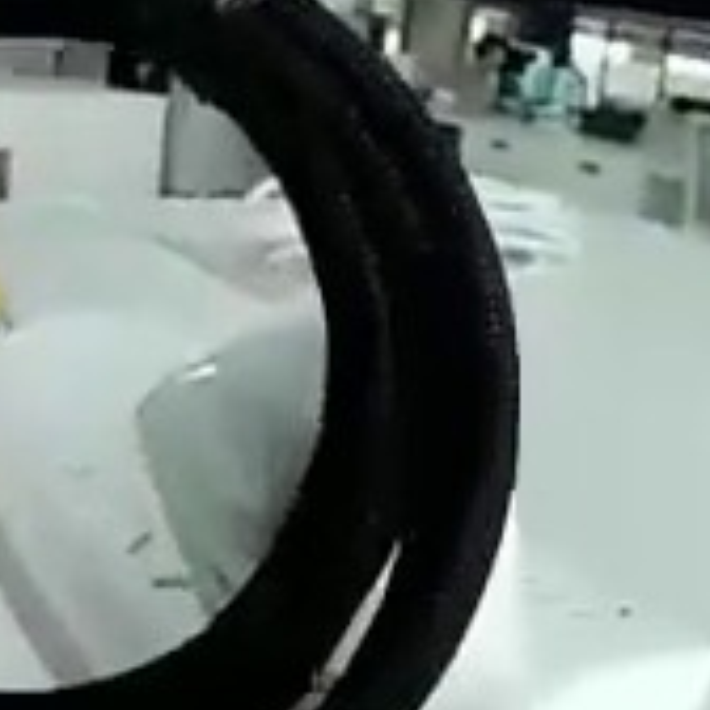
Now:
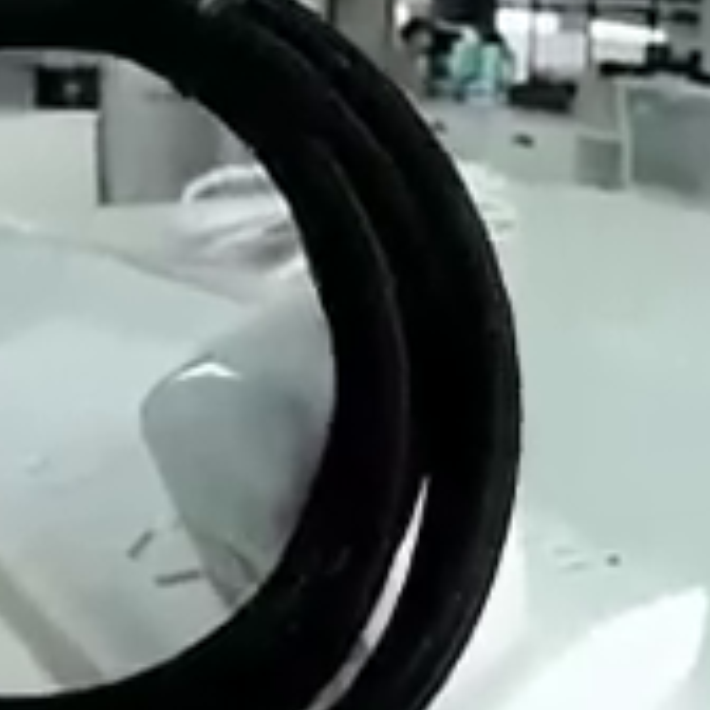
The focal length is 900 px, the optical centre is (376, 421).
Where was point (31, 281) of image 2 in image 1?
[79, 261]
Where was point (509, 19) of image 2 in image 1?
[583, 44]
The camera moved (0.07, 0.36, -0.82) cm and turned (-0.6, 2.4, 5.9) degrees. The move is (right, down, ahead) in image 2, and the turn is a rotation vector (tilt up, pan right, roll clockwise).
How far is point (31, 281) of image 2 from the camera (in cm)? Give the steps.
Match in image 1: (79, 261)
Lens distortion: too large to triangulate
Depth by eye ≈ 46.4 cm
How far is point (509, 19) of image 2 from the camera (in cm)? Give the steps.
Match in image 1: (583, 44)
Lens distortion: too large to triangulate
Depth by eye ≈ 482.2 cm
